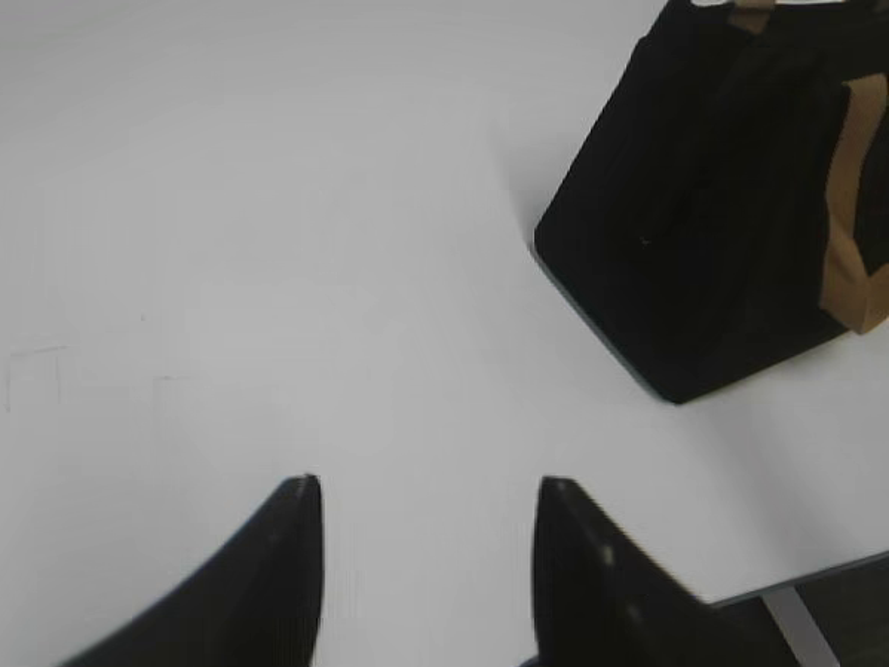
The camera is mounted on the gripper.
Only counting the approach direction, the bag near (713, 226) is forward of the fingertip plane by 24.1 cm.
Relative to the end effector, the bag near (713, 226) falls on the right.
